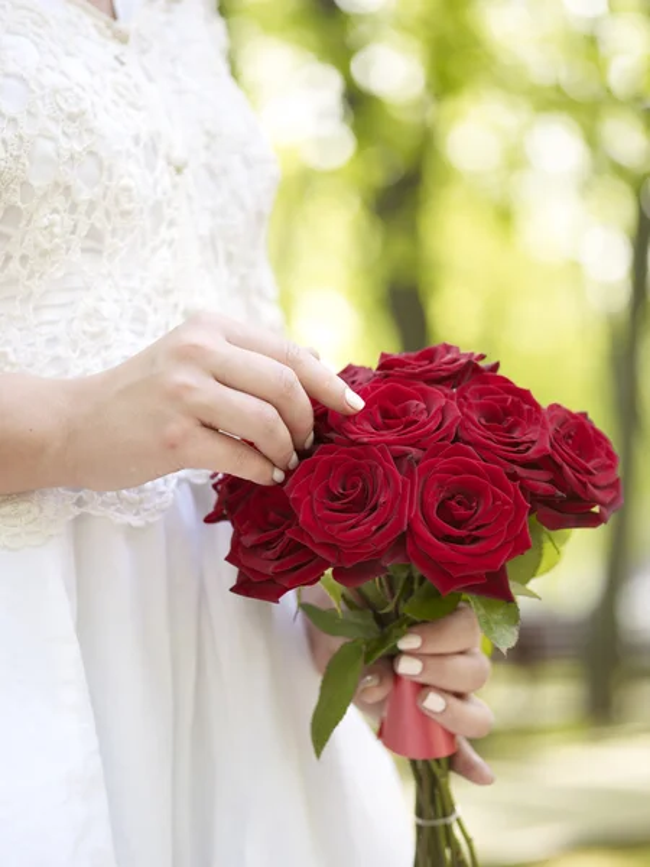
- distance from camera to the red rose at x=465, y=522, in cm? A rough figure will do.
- About 80 centimetres
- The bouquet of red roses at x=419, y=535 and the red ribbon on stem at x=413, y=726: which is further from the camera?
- The red ribbon on stem
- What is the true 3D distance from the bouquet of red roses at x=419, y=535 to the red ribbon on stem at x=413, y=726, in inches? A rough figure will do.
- About 7 inches
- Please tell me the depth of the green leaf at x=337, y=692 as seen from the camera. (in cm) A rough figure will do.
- About 86 centimetres
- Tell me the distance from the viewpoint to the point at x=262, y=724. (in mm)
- About 892 millimetres
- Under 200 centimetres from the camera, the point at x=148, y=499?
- Yes
